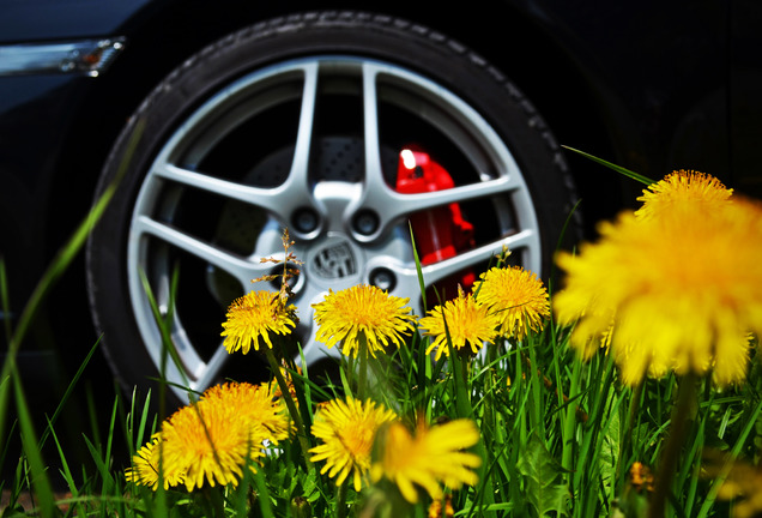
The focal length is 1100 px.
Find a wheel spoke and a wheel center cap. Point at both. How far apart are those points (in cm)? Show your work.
Wheel spoke: pixel (303, 137), depth ≈ 142.3 cm
Wheel center cap: pixel (336, 259), depth ≈ 144.8 cm
Offset across the image ≈ 16.3 cm
Depth offset = 144.8 − 142.3 = 2.5 cm
Distance = √(offset across the image² + depth offset²) = √(16.3² + 2.5²) = 16.5 cm
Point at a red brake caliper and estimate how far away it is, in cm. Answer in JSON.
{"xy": [436, 221], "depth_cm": 147.2}
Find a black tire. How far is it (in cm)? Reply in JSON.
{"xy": [199, 116], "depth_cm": 142.8}
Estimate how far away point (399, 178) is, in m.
1.460
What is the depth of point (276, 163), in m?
1.506
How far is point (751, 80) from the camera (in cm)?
135.2
